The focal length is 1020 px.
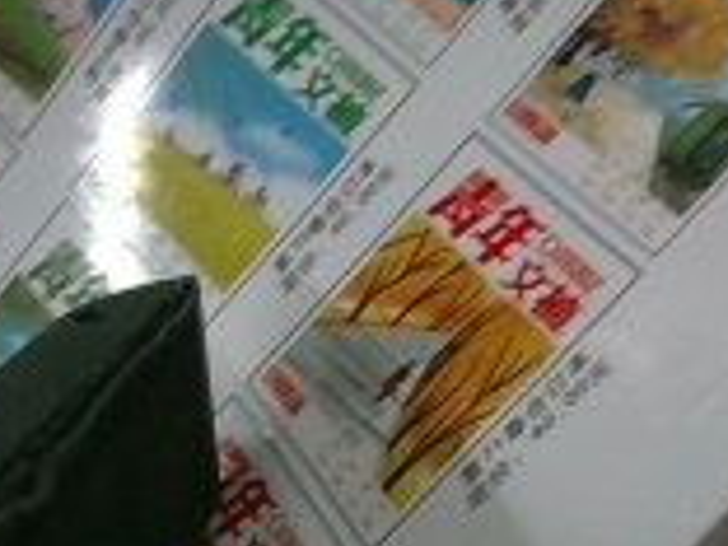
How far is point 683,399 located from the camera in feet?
0.267

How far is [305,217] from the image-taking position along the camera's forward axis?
4.71 inches

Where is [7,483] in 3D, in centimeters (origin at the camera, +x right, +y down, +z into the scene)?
(-2.3, 1.4, 7.0)

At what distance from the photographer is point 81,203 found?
5.63 inches

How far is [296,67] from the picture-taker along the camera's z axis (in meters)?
0.135

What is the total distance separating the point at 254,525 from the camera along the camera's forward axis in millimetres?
109

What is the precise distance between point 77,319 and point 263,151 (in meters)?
0.042

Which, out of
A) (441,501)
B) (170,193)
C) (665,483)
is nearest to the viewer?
(665,483)

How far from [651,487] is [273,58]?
0.084m

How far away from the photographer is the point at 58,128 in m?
0.150

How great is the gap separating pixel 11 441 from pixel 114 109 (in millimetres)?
81

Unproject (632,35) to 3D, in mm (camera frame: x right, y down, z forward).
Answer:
(32, -28, 116)

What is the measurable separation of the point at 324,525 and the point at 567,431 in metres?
0.042

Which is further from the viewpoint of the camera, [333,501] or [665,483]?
[333,501]

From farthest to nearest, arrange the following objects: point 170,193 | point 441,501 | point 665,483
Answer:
point 170,193, point 441,501, point 665,483

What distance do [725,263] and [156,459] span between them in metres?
0.051

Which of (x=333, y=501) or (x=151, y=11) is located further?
(x=151, y=11)

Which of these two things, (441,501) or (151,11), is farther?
(151,11)

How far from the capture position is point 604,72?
0.382 feet

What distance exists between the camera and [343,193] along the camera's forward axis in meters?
0.118

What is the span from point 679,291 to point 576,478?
1.9cm

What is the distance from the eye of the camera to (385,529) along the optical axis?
0.115 meters

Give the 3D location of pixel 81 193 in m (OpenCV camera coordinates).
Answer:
(-0.037, -0.011, 0.144)
